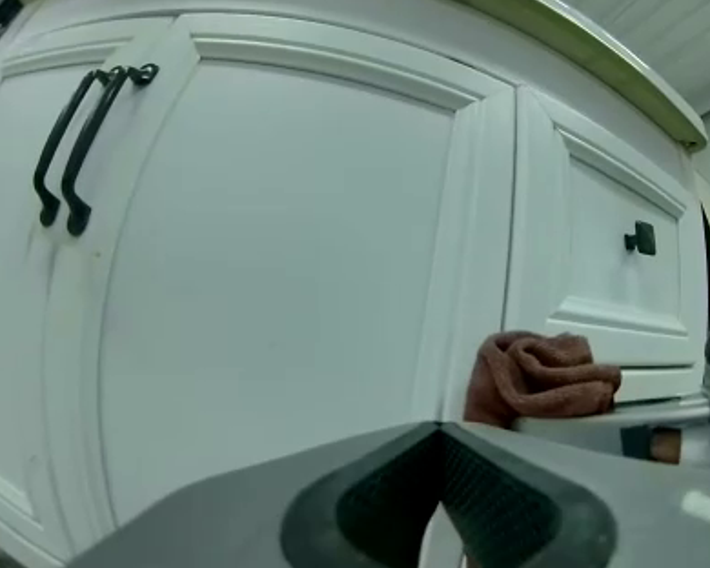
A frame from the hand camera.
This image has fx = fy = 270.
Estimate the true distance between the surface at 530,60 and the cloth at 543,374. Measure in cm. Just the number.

28.1

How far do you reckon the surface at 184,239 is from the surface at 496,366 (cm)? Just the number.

18.3

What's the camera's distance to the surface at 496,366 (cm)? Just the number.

11.8

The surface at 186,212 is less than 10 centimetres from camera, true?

No.

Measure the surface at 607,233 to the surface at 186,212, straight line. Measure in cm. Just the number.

31.1

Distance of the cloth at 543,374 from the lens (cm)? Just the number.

10.2

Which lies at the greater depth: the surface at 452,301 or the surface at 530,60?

surface at 530,60

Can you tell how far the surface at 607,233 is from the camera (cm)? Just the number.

16.8

